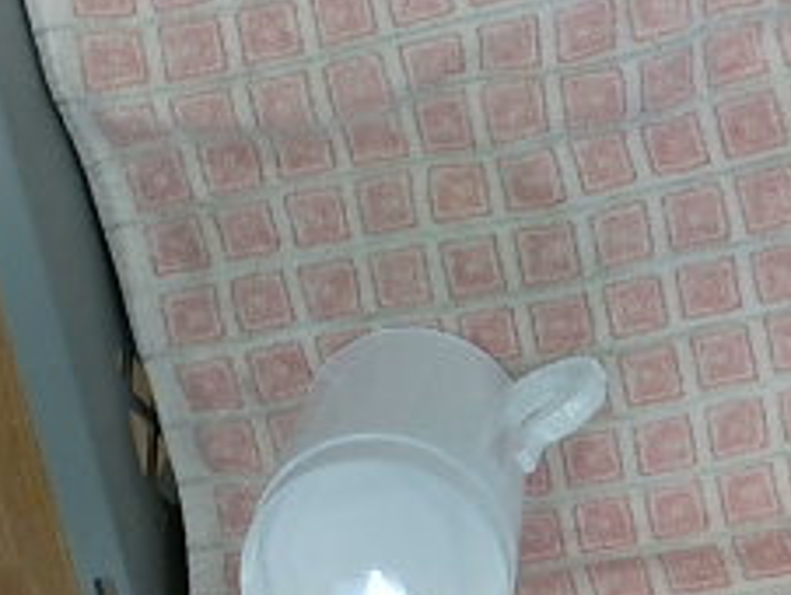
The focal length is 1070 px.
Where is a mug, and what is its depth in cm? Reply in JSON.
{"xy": [383, 537], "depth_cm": 25.7}
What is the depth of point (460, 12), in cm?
30.0
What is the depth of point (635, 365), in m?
0.320
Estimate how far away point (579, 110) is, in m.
0.304
